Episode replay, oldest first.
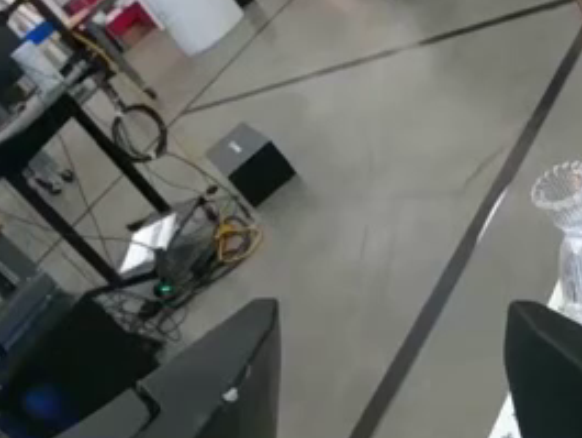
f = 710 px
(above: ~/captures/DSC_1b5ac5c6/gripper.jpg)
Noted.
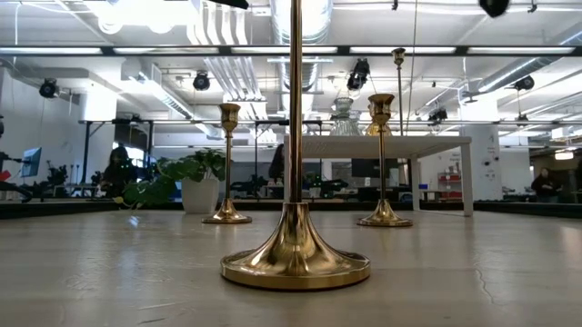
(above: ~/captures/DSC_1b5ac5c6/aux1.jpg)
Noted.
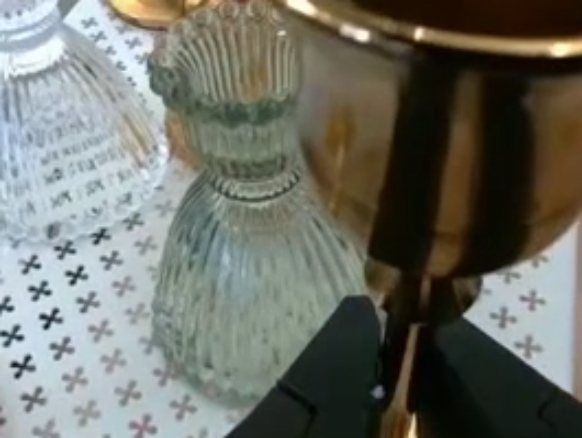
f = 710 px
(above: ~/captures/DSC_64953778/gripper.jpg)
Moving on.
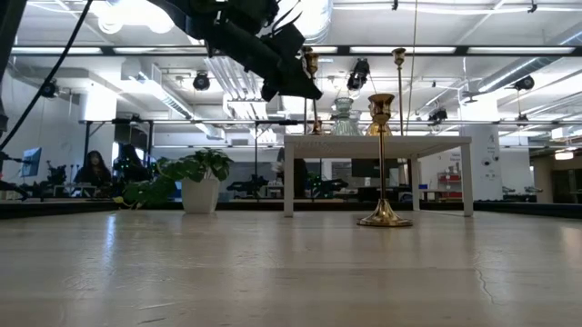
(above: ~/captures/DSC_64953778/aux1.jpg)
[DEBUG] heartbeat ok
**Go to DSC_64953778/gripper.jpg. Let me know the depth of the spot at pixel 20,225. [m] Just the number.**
0.2

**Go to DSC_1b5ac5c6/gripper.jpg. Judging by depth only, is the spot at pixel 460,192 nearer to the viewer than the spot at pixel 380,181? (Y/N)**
Y.

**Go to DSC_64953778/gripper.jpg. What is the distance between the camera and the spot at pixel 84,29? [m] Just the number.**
0.3

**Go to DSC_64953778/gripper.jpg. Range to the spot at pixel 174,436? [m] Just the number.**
0.2

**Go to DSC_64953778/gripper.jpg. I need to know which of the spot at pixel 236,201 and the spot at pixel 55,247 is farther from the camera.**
spot at pixel 55,247

